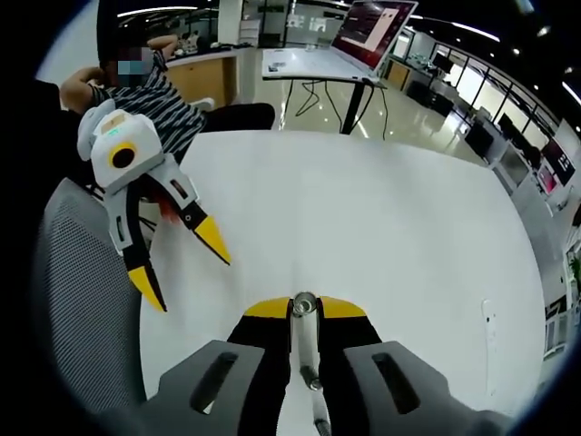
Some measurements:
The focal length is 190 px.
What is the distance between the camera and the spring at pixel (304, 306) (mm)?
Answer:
123 mm.
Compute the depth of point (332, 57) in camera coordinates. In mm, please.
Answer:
Its depth is about 402 mm.
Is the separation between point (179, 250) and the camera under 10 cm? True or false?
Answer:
false
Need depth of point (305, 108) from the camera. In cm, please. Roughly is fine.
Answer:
About 202 cm from the camera.
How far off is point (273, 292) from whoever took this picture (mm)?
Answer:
219 mm or so.
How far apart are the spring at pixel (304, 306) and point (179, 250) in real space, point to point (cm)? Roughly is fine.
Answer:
Straight line: 21 cm.
